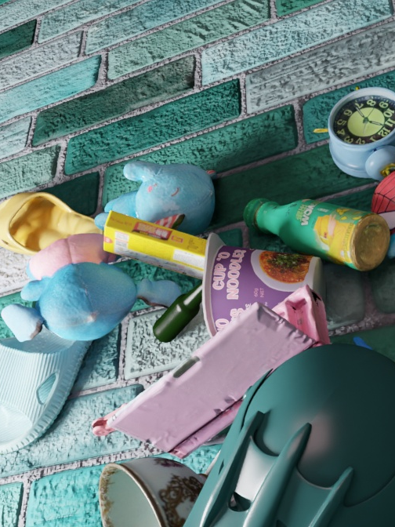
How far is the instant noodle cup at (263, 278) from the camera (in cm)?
84.0
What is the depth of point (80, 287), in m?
0.887
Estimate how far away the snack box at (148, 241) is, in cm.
91.2
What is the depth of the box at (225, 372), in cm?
76.2
